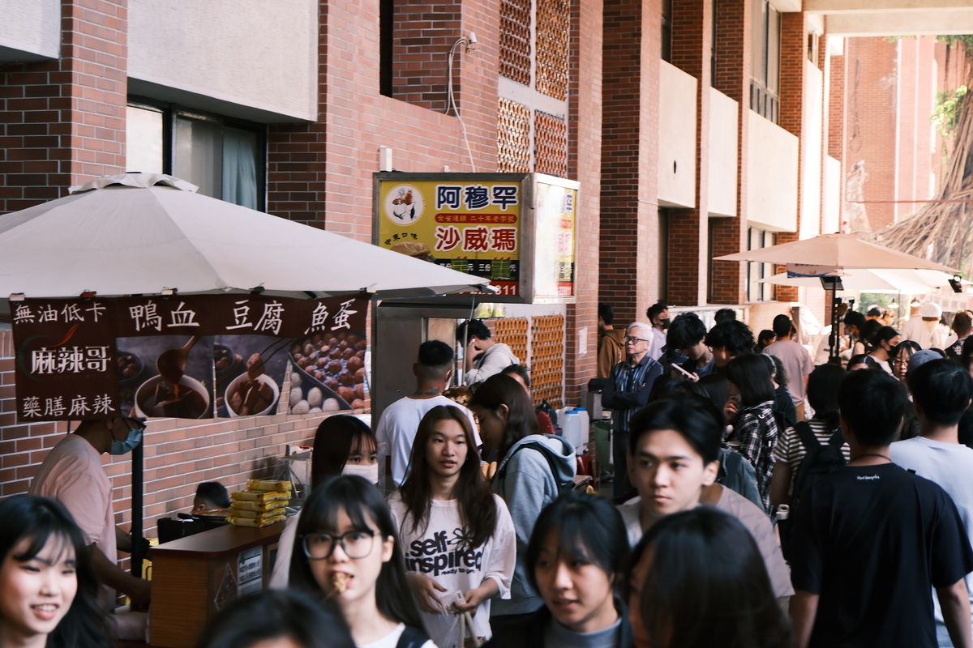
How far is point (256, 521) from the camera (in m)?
6.698
